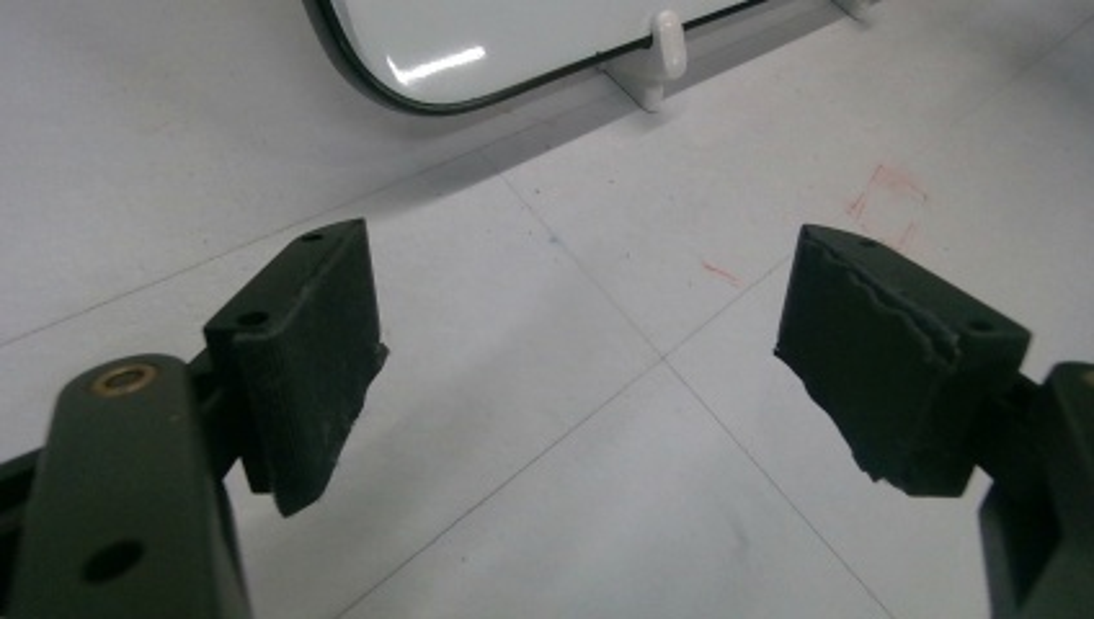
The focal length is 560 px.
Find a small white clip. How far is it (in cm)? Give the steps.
Position in the image: (654, 65)
Endpoints: (626, 92), (682, 35)
Span in pixels = sqrt((682 - 626)**2 + (92 - 35)**2) = 80 px
Physical span ~ 2.9 cm
Depth = focal length * physical span / span in pixels = 560 * 2.9 / 80 = 20.3 cm
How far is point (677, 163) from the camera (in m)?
0.210
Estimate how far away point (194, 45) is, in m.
0.183
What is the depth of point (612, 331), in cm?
16.6
